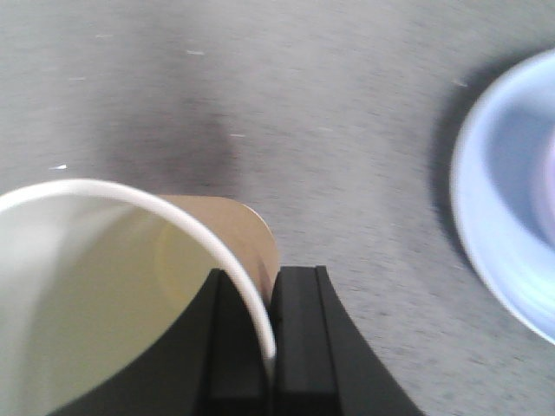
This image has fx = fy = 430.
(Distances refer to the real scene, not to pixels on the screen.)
Calculate the distance from pixel (174, 140) to pixel (143, 398).

Around 29.3 centimeters, point to point.

Who is nearer to the camera, pixel (143, 398) or pixel (445, 146)?

Pretty sure it's pixel (143, 398).

What's the camera depth reading for pixel (174, 140)?

34.2 centimeters.

dist pixel (475, 322) to pixel (189, 134)?

My estimate is 25.4 centimeters.

Checking: how far is pixel (264, 51) from pixel (309, 50)?

About 3.7 centimeters, straight-line.

Where along the depth axis is pixel (264, 51), counting from the camera?

Its depth is about 35.5 centimeters.

depth of pixel (189, 134)

It's roughly 34.2 centimeters from the lens.

Pixel (475, 322) is how far from the camera?

Around 30.5 centimeters.

